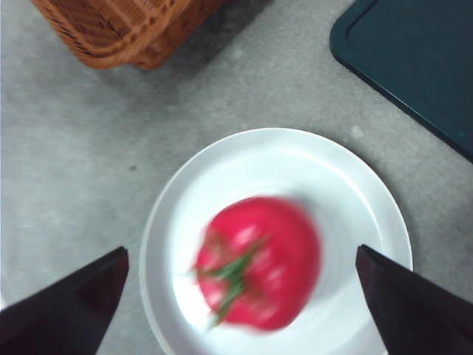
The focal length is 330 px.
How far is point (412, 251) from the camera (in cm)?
22.5
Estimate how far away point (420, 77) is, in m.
0.25
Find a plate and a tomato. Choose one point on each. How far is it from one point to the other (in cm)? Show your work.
Plate: pixel (301, 166), depth: about 25.2 cm
Tomato: pixel (259, 262), depth: about 18.0 cm
Difference in the image plane: about 6.4 cm
Depth difference = 25.2 - 18.0 = 7.2 cm
Straight-line distance = sqrt(difference in the image plane^2 + depth difference^2) = sqrt(6.4^2 + 7.2^2) = 9.6 cm
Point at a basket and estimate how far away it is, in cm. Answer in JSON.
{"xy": [109, 33], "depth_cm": 31.1}
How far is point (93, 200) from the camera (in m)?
0.29
